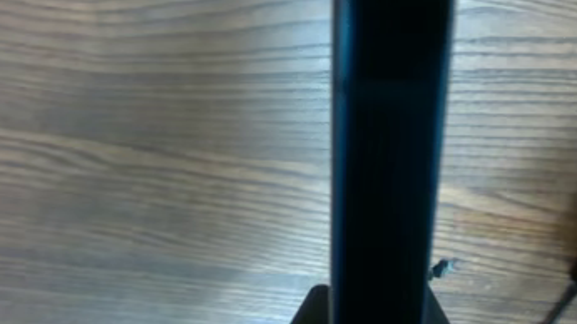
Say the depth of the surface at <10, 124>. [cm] approximately 34.1 centimeters
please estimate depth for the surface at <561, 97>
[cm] approximately 34.6 centimeters
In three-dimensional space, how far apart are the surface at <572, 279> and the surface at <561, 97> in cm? approximately 12.9 centimeters
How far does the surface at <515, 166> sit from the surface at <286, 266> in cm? approximately 16.6 centimeters
